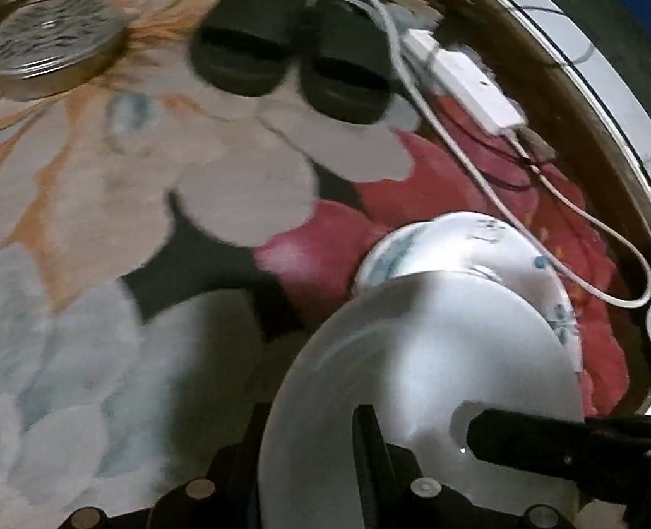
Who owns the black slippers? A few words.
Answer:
Can't tell from the photo.
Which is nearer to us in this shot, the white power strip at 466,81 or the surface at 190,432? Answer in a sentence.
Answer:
Of the white power strip at 466,81 and the surface at 190,432, the one in front from the camera's view is the surface at 190,432.
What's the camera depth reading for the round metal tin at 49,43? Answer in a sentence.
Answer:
In this image, the depth of the round metal tin at 49,43 is roughly 8.9 in.
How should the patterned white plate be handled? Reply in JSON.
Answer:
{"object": "patterned white plate", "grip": "gently by the rim", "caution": "it may be breakable, and a cable runs close by"}
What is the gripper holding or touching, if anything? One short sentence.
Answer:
The gripper's black fingers are at a large silver-grey bowl and seem to be touching or gripping it.
